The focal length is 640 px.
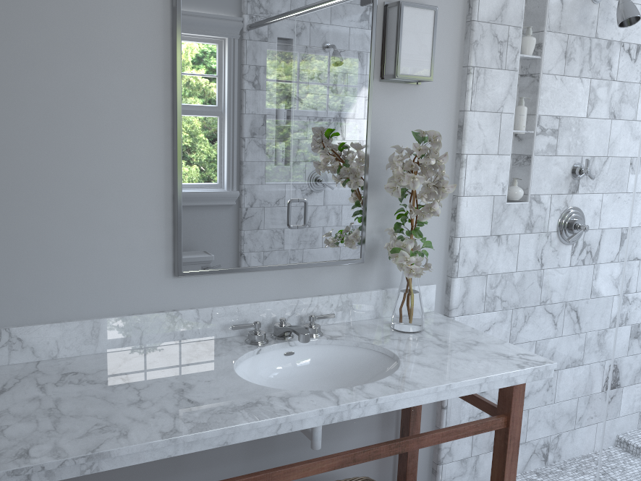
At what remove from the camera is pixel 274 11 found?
2.02 m

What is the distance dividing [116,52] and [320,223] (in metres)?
0.85

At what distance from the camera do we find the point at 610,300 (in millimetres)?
4597

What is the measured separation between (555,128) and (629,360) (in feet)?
6.25

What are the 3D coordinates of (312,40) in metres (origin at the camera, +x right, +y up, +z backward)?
(-0.02, 0.65, -2.10)

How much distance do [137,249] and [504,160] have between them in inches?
156

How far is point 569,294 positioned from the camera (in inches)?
183

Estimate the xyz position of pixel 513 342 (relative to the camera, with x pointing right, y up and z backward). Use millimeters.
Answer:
(1413, -748, -4696)

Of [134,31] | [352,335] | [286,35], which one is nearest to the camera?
[134,31]

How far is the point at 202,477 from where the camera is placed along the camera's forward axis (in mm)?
2206

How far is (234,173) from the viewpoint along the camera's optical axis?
2051mm

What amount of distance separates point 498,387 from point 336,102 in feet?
3.48

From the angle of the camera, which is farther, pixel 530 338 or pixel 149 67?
pixel 530 338

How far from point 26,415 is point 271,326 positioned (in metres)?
0.88

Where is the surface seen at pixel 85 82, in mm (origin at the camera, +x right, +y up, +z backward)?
(-666, 448, -1820)

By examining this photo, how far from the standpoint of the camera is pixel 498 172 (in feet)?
17.3

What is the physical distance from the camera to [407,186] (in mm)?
2127

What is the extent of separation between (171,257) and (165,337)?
258 millimetres

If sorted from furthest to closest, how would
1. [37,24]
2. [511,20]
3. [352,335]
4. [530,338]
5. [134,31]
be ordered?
1. [511,20]
2. [530,338]
3. [352,335]
4. [134,31]
5. [37,24]

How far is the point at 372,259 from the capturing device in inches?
94.1

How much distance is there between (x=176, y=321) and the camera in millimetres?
2046

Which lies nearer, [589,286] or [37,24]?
[37,24]

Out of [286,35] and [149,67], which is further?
[286,35]
